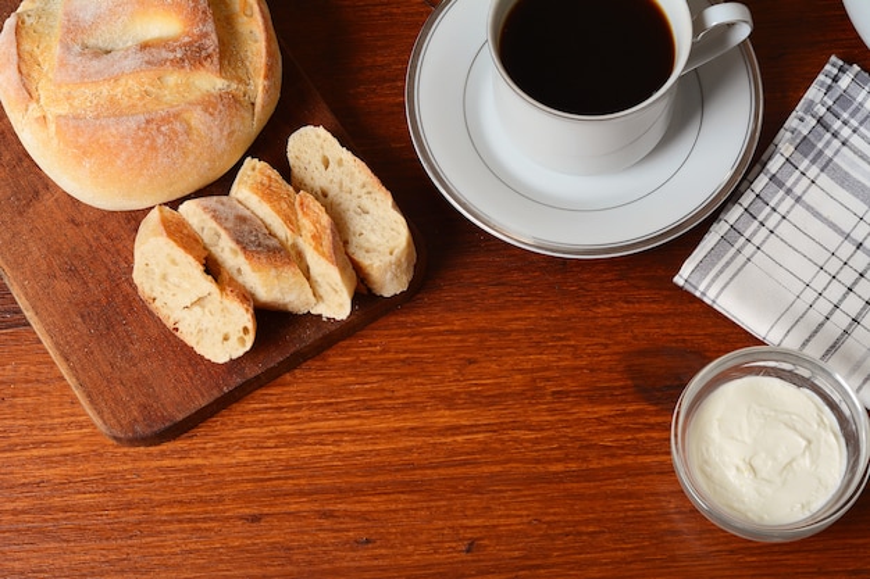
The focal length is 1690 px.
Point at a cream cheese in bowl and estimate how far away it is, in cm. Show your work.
Location: (766, 450)
Edge pixels: (695, 415), (838, 483)
Size in the image = sqrt((838 - 695)^2 + (483 - 415)^2) = 158 px
Actual size ≈ 6.6 cm
Depth = focal length * actual size / size in the image = 1690 * 6.6 / 158 = 70.6 cm
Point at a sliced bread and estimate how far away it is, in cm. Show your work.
Location: (355, 208)
Edge pixels: (300, 128), (407, 286)
Size in the image = sqrt((407 - 300)^2 + (286 - 128)^2) = 191 px
Actual size ≈ 8.3 cm
Depth = focal length * actual size / size in the image = 1690 * 8.3 / 191 = 73.4 cm
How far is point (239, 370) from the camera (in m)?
0.729
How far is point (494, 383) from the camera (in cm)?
74.2
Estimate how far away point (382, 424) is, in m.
0.739
